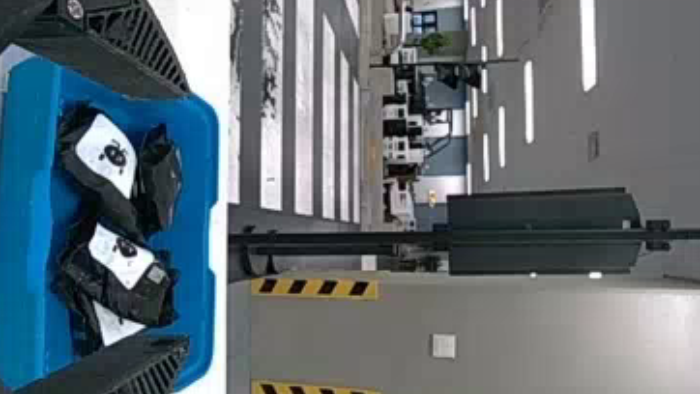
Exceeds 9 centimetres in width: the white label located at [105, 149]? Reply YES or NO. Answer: NO
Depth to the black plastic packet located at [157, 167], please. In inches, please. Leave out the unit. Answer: 17.1
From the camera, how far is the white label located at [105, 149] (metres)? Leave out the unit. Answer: 0.381
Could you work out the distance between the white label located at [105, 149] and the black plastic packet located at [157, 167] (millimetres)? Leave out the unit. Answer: 59
